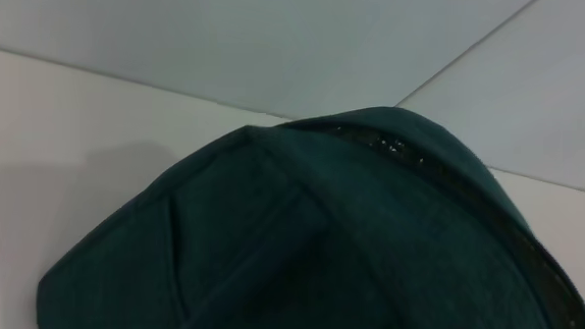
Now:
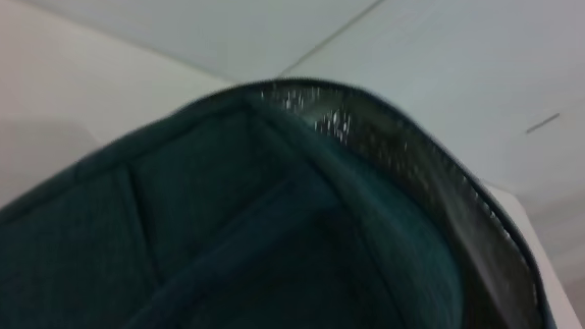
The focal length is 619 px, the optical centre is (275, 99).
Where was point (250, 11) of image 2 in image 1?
[336, 70]
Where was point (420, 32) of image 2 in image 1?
[521, 70]
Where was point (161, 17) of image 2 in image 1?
[250, 84]
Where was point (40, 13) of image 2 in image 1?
[138, 93]
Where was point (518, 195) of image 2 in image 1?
out of view
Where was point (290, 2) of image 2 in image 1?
[377, 58]
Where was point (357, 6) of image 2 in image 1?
[448, 55]
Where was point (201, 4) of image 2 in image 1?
[287, 69]
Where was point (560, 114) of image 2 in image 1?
out of view
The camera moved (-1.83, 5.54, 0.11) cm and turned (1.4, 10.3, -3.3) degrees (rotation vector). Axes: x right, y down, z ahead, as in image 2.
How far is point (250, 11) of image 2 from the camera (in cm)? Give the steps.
In image 1: (336, 70)
Lens distortion: small
Corrected for the turn = (336, 70) rotated by (-1.4, -10.3, 3.3) degrees = (226, 86)
Parallax in y = 86 − 11 = 75 px
Pixels from centre = 86 − 99 = -13 px
Depth = (focal length × move down − pixels from centre × move ahead) ÷ parallax = (619 × 5.54 − (-13) × 0.11) ÷ 75 = (3429.26 − (-1.43)) ÷ 75 = 3430.69 ÷ 75 = 45.7 cm
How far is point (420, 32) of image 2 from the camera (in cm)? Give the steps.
In image 1: (521, 70)
Lens distortion: small
Corrected for the turn = (521, 70) rotated by (-1.4, -10.3, 3.3) degrees = (400, 97)
Parallax in y = 97 − 32 = 65 px
Pixels from centre = 97 − 99 = -2 px
Depth = (focal length × move down − pixels from centre × move ahead) ÷ parallax = (619 × 5.54 − (-2) × 0.11) ÷ 65 = (3429.26 − (-0.22)) ÷ 65 = 3429.48 ÷ 65 = 52.8 cm
